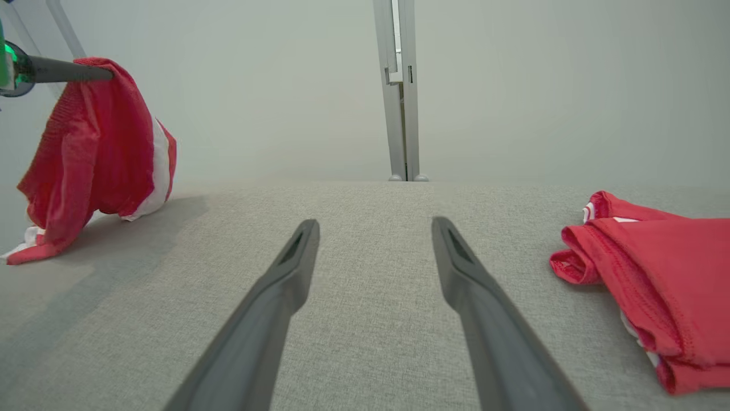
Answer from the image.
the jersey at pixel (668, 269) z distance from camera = 7.5 inches.
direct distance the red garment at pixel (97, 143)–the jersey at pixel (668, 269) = 22.9 inches.
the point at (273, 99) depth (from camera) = 30.0 inches.
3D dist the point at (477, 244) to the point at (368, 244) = 4.4 inches.
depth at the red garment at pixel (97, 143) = 13.3 inches.
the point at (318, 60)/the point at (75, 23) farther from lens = The point at (75, 23).
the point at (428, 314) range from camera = 8.8 inches.
